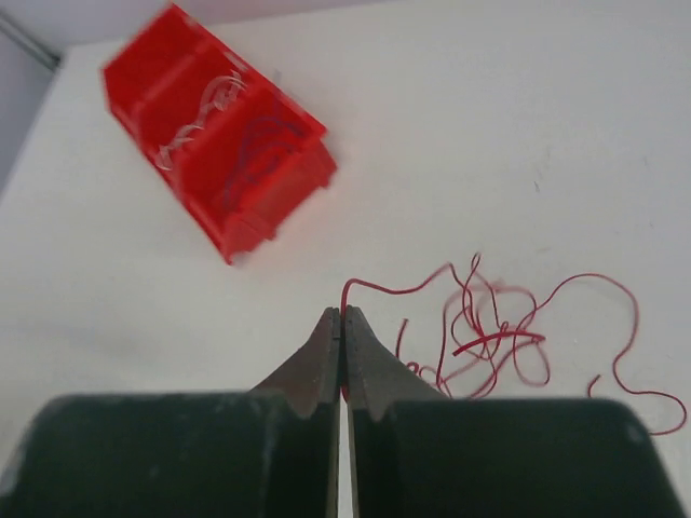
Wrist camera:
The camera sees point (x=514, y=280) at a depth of 16 inches.
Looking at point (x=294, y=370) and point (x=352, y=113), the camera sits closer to point (x=294, y=370).
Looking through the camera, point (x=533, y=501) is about 1 inch away.
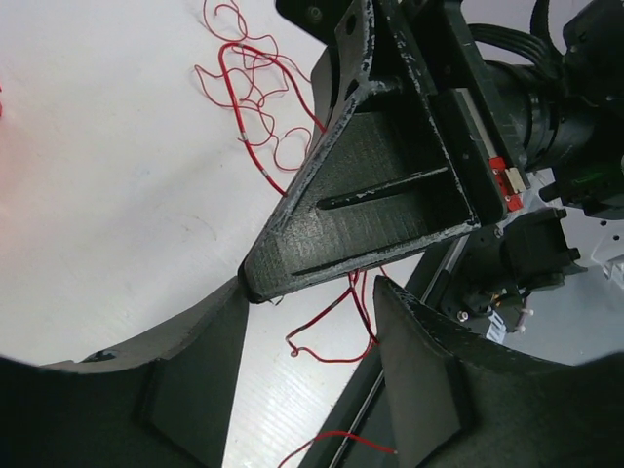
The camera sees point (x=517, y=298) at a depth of 21 inches.
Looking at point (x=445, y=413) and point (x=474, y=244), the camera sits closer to point (x=445, y=413).
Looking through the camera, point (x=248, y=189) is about 17 inches away.
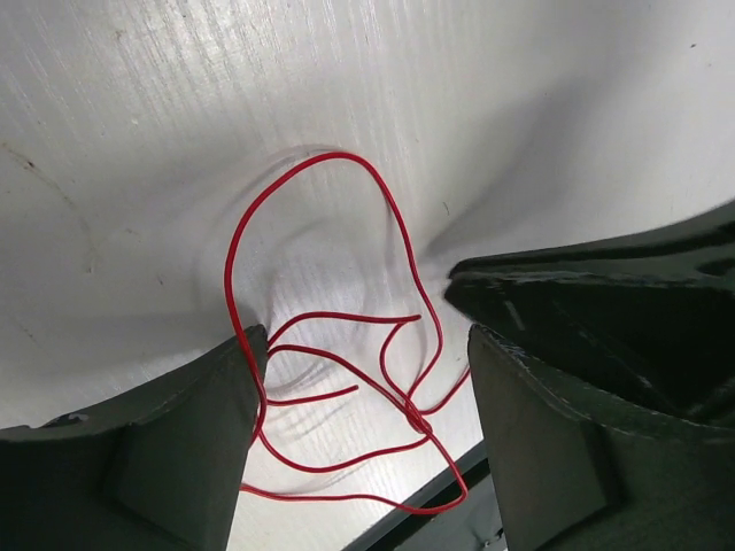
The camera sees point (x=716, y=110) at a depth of 9 inches.
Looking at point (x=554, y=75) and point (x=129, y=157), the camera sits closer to point (x=129, y=157).
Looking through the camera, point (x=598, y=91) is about 7 inches away.
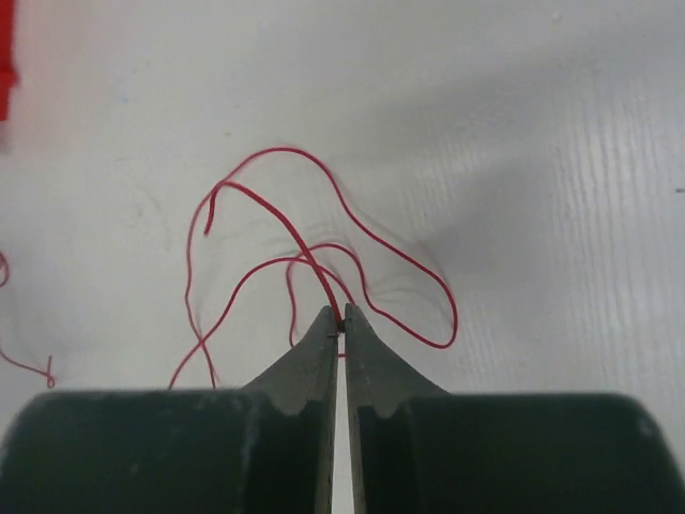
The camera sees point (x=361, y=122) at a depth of 8 inches.
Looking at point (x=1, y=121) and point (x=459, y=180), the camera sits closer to point (x=459, y=180).
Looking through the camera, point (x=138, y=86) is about 10 inches away.
